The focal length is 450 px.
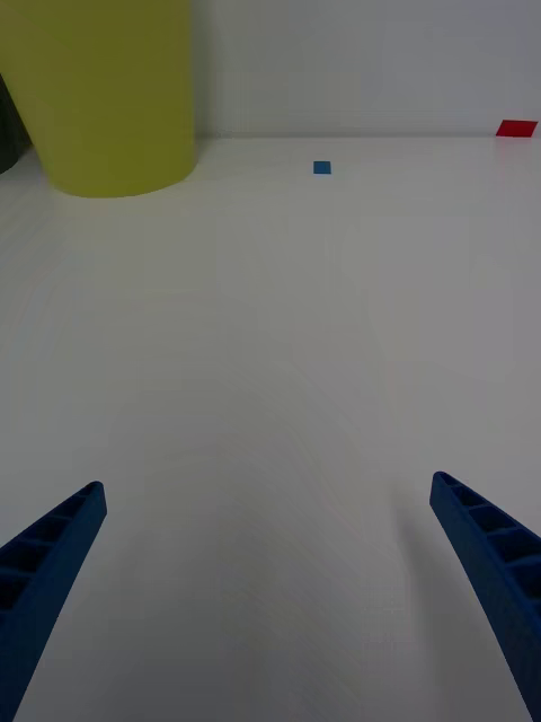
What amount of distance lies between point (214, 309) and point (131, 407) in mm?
94

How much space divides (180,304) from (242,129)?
357mm

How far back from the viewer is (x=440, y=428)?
0.733ft

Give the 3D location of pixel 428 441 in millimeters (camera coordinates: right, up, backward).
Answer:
(80, -38, -217)

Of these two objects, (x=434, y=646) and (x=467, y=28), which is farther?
(x=467, y=28)

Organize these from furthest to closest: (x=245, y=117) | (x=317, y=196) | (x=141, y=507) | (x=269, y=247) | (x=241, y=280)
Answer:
1. (x=245, y=117)
2. (x=317, y=196)
3. (x=269, y=247)
4. (x=241, y=280)
5. (x=141, y=507)

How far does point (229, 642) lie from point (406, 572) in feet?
0.236

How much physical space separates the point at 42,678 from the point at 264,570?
0.083 meters

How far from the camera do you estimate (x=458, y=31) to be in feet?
1.563

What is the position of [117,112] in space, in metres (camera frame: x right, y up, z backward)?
(-0.128, 0.218, -0.380)

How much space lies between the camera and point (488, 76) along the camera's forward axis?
506 mm

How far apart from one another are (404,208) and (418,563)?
0.331 meters

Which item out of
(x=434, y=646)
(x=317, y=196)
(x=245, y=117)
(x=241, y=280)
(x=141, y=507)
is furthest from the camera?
(x=245, y=117)

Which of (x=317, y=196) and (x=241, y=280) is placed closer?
(x=241, y=280)

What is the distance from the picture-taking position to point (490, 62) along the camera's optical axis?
49.6 cm

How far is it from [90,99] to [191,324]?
23.4cm

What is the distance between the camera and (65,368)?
25.7 centimetres

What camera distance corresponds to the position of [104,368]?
0.257 m

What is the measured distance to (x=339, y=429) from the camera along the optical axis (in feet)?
0.733

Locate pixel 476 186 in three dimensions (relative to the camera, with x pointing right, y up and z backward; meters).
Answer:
(0.213, 0.180, -0.444)

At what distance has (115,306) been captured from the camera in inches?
11.90

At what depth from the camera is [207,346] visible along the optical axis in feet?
0.887

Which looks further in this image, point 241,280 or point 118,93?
point 118,93
